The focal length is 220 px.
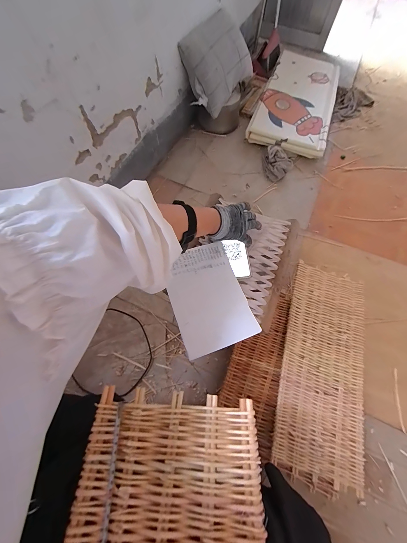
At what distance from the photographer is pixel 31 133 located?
51.4 cm

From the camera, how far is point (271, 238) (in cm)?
57.3

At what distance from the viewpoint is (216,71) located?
92.2 centimetres

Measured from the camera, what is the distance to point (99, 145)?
694mm

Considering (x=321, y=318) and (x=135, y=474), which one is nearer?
(x=135, y=474)

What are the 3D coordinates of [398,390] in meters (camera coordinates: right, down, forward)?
(0.617, 0.376, 0.695)

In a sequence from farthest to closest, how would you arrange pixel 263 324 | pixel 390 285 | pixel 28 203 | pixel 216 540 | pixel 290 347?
pixel 390 285, pixel 290 347, pixel 263 324, pixel 216 540, pixel 28 203

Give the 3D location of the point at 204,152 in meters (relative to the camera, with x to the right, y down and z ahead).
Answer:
(0.007, -0.602, 1.110)

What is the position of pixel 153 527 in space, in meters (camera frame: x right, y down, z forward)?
(-0.060, 0.306, 0.263)

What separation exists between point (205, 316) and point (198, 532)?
31.4cm

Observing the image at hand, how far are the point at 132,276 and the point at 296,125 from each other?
116.8 centimetres

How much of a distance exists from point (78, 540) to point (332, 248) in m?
1.004

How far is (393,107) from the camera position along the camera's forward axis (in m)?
1.185

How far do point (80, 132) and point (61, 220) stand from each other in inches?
23.07

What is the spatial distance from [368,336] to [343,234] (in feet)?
1.341

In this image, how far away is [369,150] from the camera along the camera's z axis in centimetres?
108.0

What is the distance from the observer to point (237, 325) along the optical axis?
1.565ft

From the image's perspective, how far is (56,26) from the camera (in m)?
0.469

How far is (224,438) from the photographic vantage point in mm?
305

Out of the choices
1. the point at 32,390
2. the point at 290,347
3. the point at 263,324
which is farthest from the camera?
the point at 290,347

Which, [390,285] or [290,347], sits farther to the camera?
[390,285]

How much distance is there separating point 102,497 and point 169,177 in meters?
1.052
